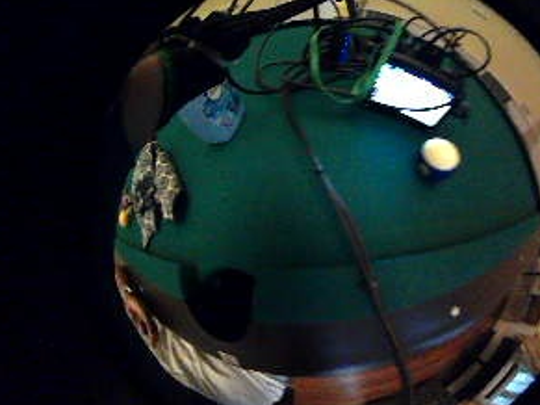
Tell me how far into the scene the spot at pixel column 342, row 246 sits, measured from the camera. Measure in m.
0.153
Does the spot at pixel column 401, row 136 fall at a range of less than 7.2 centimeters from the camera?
no
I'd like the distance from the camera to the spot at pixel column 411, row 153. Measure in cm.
13.7
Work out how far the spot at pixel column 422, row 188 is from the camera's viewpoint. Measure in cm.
12.3
